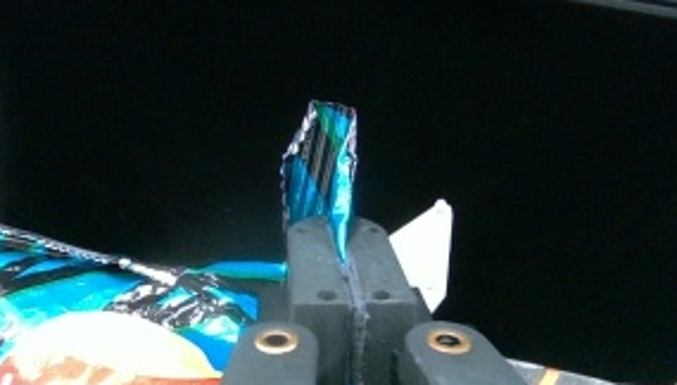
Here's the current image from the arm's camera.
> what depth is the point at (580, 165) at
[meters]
1.145 meters
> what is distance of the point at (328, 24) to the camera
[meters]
1.084 meters
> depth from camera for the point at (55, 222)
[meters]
1.349 meters
